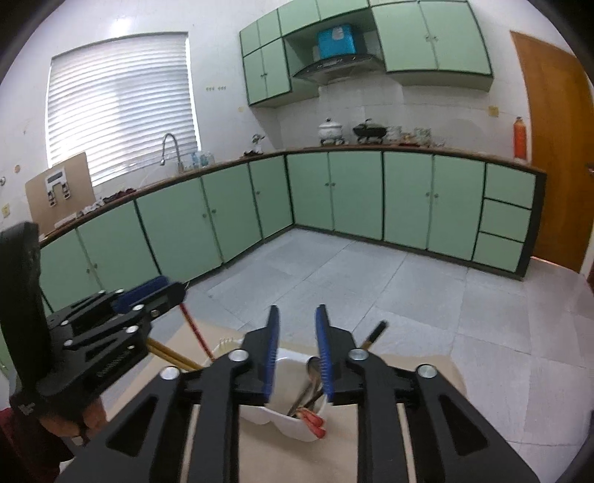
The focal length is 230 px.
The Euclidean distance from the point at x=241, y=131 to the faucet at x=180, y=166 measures 84 centimeters.
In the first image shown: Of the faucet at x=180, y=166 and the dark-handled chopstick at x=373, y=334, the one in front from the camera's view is the dark-handled chopstick.
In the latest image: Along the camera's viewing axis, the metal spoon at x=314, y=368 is 21 centimeters out.
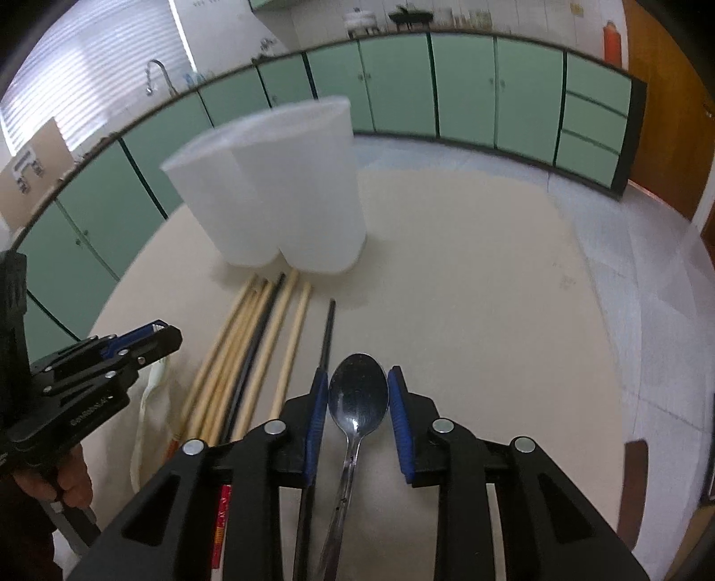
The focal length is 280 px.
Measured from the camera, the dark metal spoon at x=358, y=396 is 12 centimeters away.
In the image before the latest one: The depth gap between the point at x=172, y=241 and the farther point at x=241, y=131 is 75 centimeters.
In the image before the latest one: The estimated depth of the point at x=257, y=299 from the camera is 135 centimeters.
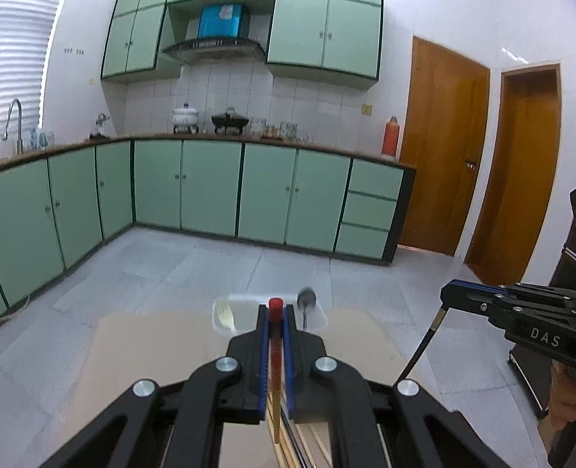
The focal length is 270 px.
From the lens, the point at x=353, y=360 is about 41 centimeters away.
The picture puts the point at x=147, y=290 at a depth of 128 centimeters.
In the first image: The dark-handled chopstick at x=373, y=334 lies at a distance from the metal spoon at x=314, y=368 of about 8 centimeters.
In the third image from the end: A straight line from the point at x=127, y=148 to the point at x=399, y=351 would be 228 centimeters long.
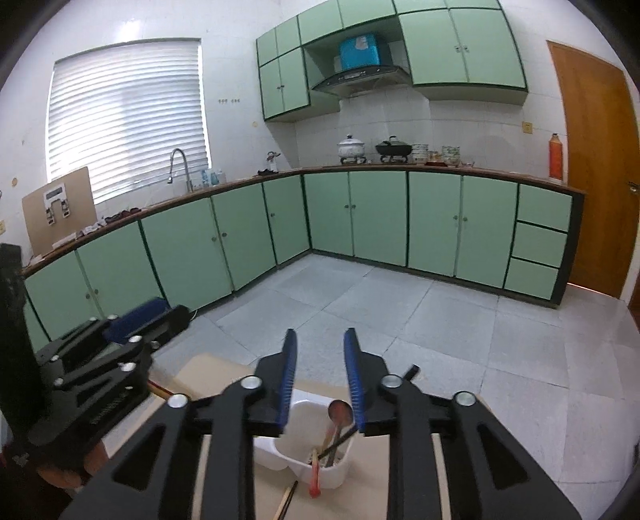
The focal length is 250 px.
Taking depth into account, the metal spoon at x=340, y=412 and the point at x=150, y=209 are 143 centimeters apart.
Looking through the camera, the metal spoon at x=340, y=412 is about 20 centimeters away.
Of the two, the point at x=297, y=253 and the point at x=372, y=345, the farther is the point at x=297, y=253.
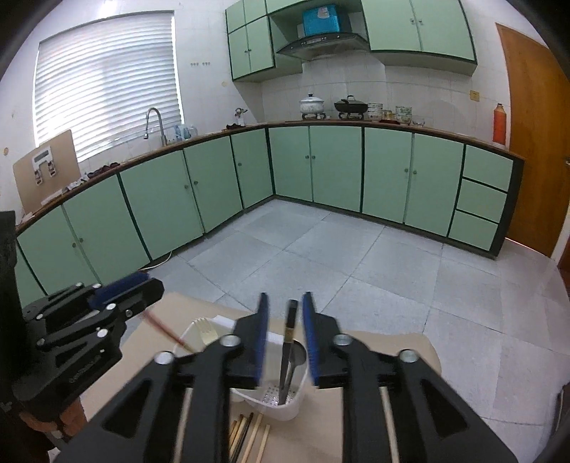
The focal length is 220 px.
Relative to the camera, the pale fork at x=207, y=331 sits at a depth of 25 centimeters.
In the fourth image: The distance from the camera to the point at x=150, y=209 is 112 centimeters.
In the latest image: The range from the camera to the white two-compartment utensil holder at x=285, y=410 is 17 centimeters.
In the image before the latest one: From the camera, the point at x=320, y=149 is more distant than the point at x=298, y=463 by 220 centimeters.
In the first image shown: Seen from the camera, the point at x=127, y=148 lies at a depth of 132 centimeters.
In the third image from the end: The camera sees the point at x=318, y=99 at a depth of 203 centimeters.
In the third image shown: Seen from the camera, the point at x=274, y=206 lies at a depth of 184 centimeters.
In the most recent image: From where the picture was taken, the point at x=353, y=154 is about 147 centimeters away.
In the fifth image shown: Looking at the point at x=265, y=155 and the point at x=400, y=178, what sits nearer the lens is the point at x=400, y=178.
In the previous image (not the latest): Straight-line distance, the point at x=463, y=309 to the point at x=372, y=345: 62 centimeters.
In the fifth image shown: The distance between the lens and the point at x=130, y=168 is 106 centimeters.
